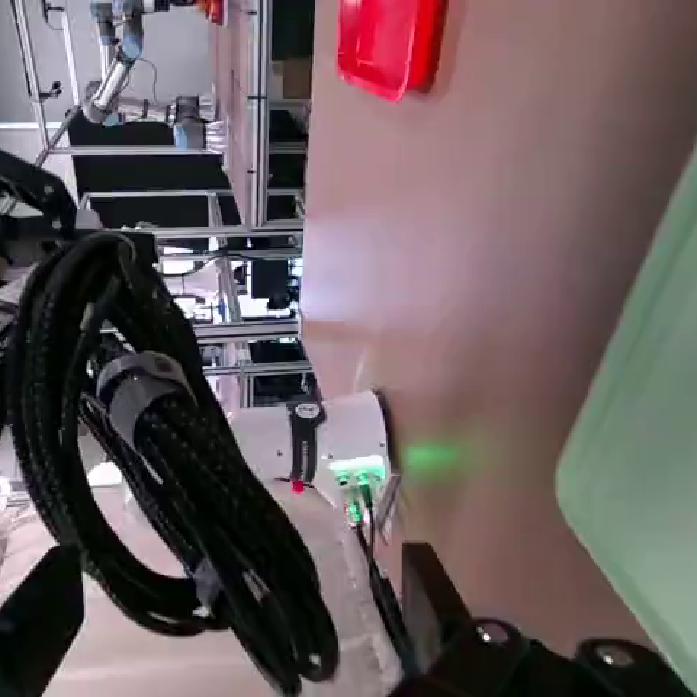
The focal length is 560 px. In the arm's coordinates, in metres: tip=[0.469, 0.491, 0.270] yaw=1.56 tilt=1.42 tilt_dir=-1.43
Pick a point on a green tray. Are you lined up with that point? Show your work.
Green tray: at (649, 461)
Where the gripper would land if lowered straight down: right of the picture
Gap right in the picture ≈ -0.156 m
Gap up in the picture ≈ -0.073 m
Picture right, in the arm's axes = (cos(yaw), sin(yaw)) = (cos(1.56), sin(1.56)) = (0.011, 1.000)
Picture up, in the arm's axes = (-sin(yaw), cos(yaw)) = (-1.000, 0.011)
Move = gap right × picture right + gap up × picture up = -0.156 × (0.011, 1.000) + (-0.073) × (-1.000, 0.011) = (0.071, -0.157) m
Goal = tip + move = (0.469, 0.491) + (0.071, -0.157) = (0.540, 0.334) m
Distance to move = √(0.071² + (-0.157)²) = 0.172 m
Lined up (within 0.02 m)? 0.172 ≥ 0.02, so no
